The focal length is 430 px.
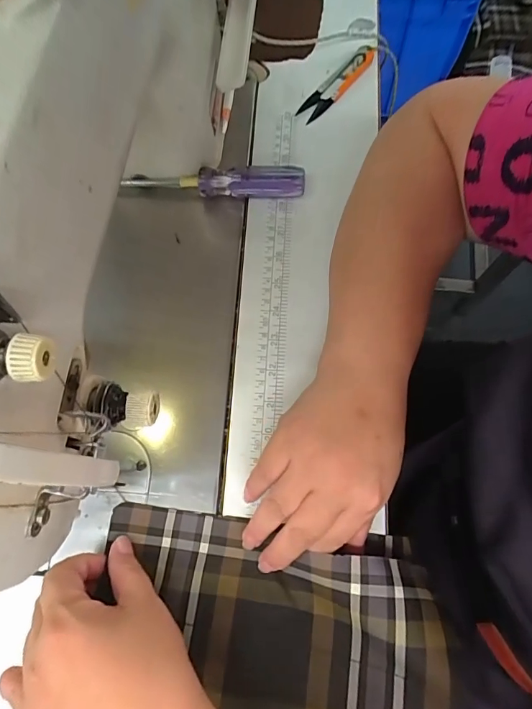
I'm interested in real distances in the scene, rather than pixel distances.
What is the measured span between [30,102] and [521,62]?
0.770 m

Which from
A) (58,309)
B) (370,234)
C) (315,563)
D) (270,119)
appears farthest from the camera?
(270,119)

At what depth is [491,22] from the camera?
2.153 feet

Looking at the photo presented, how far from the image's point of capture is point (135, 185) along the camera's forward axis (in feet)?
1.269

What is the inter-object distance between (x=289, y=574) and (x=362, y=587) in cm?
4.8

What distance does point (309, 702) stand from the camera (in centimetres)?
27.5

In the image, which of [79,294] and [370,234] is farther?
[370,234]

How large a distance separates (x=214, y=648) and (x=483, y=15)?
0.884 meters

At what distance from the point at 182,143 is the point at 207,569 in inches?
13.09

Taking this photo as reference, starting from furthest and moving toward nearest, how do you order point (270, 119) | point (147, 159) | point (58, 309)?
point (270, 119)
point (147, 159)
point (58, 309)

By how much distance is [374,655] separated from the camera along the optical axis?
268 millimetres

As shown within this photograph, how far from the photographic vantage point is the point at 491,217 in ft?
1.006

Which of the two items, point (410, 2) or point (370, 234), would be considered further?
point (410, 2)

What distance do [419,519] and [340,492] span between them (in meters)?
0.263

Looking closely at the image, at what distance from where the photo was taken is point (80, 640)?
225 mm

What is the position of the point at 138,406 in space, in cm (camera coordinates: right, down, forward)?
(-6.1, 2.5, 20.5)

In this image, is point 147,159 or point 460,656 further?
point 460,656

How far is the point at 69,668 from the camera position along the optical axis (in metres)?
0.221

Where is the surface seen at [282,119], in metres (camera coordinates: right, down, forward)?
(0.015, -0.222, 0.403)

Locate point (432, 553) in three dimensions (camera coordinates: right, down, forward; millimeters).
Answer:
(174, 208, 448)

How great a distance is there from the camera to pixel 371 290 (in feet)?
1.034

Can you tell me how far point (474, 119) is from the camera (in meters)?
0.318

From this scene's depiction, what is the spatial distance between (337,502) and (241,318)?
0.556 ft
